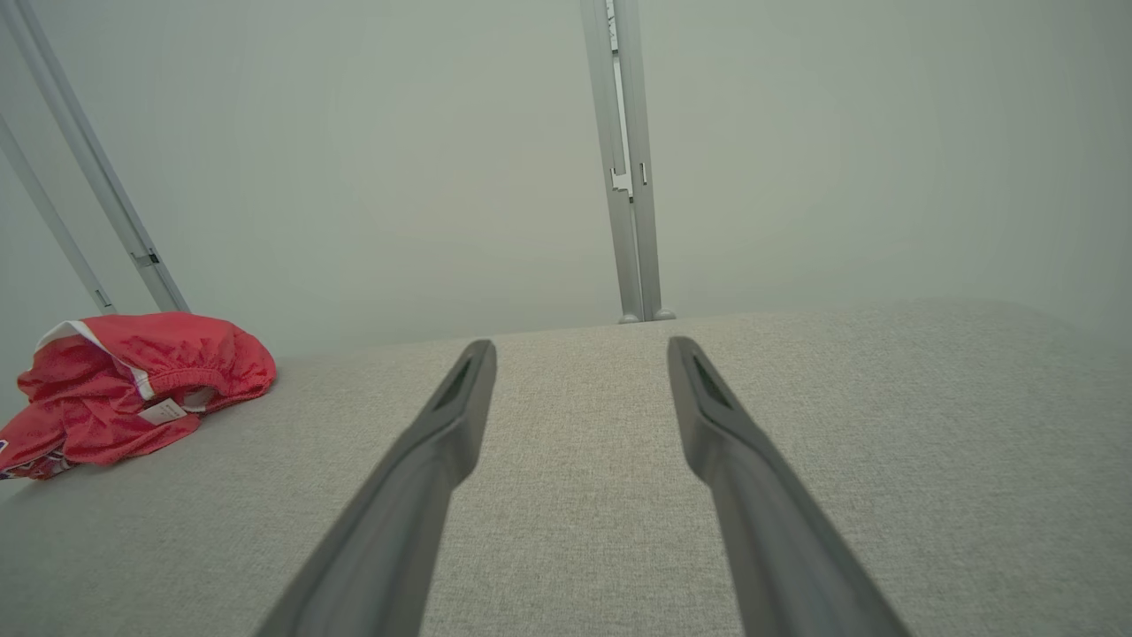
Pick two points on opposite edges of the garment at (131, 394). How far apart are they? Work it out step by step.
Actual size: about 14.1 cm
Endpoints: (114, 315), (144, 454)
Apparent size = sqrt((144 - 114)^2 + (454 - 315)^2) = 142 px
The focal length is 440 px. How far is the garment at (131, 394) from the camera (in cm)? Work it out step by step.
Distance = focal length * actual size / apparent size = 440 * 14.1 / 142 = 43.7 cm
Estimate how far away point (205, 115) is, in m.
0.75
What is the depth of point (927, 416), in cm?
28.8
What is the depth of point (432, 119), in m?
0.70
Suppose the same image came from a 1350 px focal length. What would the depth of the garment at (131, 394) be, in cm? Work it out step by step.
Distance = focal length * actual size / apparent size = 1350 * 14.1 / 142 = 134.0 cm
